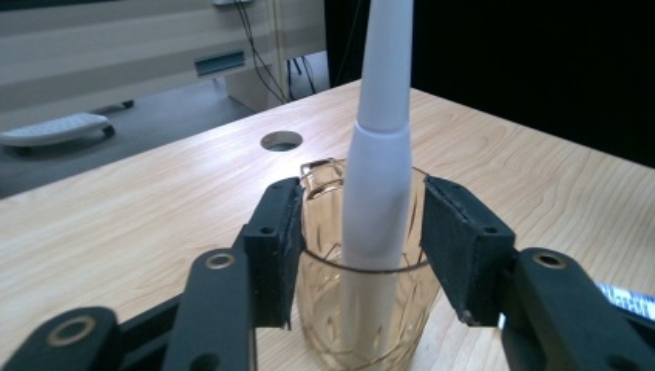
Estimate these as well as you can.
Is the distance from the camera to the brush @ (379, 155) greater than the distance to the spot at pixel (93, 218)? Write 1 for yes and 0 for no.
0
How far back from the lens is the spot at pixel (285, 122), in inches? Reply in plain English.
The distance from the camera to the spot at pixel (285, 122) is 17.1 in.
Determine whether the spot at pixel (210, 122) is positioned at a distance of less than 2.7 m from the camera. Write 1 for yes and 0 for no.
1
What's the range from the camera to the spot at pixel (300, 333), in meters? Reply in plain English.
The spot at pixel (300, 333) appears at a camera distance of 0.207 m.
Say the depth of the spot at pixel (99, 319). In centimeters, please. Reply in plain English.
The depth of the spot at pixel (99, 319) is 5.4 cm.
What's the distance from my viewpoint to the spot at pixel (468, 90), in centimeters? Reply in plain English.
Along the camera's viewing axis, the spot at pixel (468, 90) is 90.7 cm out.
